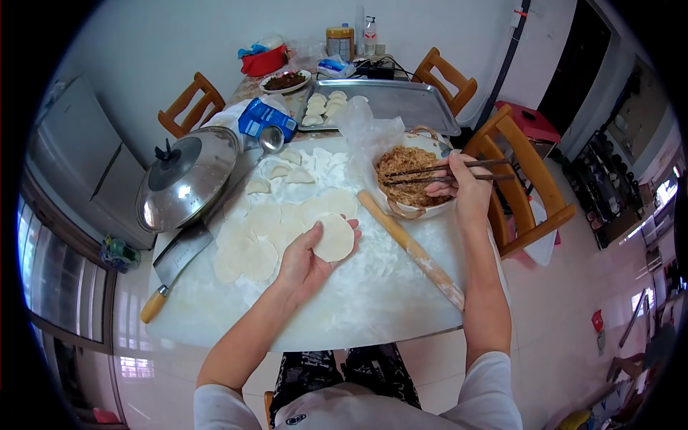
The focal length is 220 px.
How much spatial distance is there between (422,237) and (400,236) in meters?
0.048

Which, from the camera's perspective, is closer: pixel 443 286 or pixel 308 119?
pixel 443 286

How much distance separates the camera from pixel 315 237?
1.042ft

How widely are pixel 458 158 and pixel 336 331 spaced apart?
311 mm

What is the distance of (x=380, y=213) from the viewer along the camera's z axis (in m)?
0.387

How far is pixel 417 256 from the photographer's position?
0.354 meters

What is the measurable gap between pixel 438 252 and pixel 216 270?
1.367ft

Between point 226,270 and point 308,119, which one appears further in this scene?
point 308,119

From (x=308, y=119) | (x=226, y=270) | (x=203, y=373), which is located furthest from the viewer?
(x=308, y=119)

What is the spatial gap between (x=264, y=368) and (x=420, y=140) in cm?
141.1

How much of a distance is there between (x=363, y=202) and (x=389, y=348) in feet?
1.374

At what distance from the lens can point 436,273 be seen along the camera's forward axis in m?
0.336

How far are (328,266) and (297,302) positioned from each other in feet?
0.251

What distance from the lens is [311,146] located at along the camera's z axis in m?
0.507

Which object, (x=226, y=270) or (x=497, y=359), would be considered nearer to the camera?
(x=497, y=359)

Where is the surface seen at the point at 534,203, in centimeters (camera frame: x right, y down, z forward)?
(109.5, -14.0, 102.4)

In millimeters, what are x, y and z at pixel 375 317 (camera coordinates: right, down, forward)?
(31, 142, 323)

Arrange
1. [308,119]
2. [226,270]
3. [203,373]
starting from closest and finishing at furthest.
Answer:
[203,373] → [226,270] → [308,119]

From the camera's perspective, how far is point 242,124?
451 mm

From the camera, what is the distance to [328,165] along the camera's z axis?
0.474m

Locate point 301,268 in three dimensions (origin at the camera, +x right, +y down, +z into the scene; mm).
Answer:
(-73, 56, 287)

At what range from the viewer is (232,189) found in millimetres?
438

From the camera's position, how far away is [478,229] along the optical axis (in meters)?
0.257
